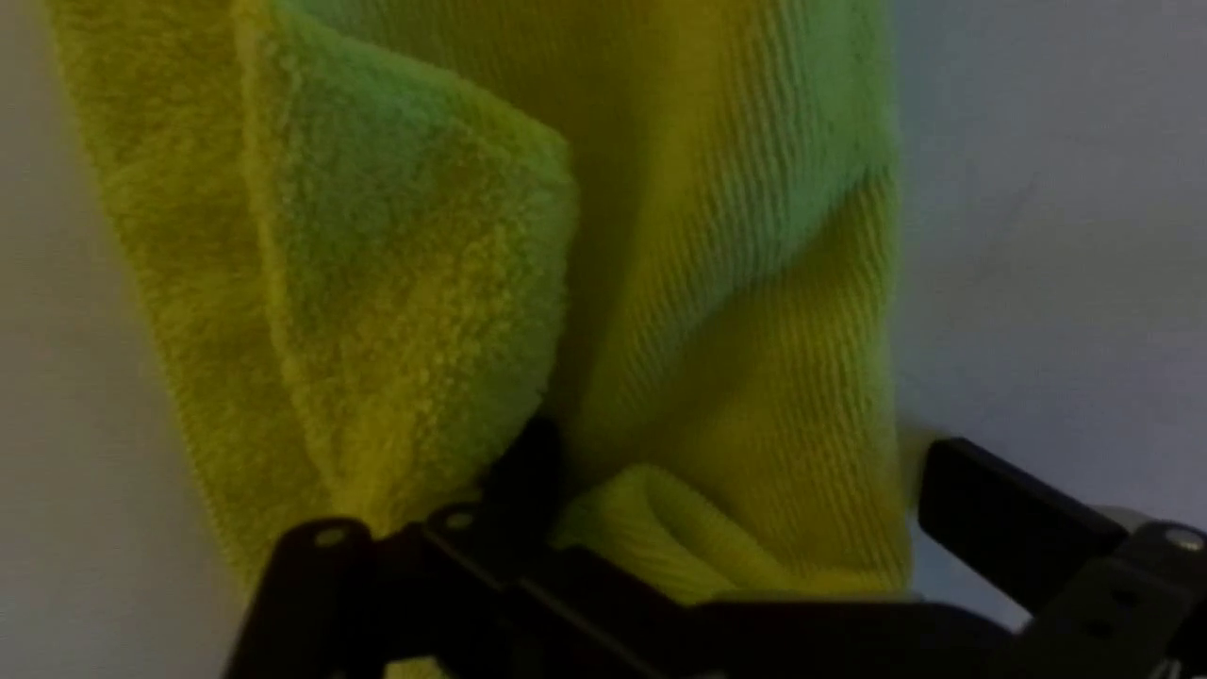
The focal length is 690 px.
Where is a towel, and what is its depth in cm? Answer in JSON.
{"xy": [487, 213], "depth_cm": 11.9}
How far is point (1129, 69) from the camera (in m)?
0.119
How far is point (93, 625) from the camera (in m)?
0.198
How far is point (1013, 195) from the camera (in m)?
0.128
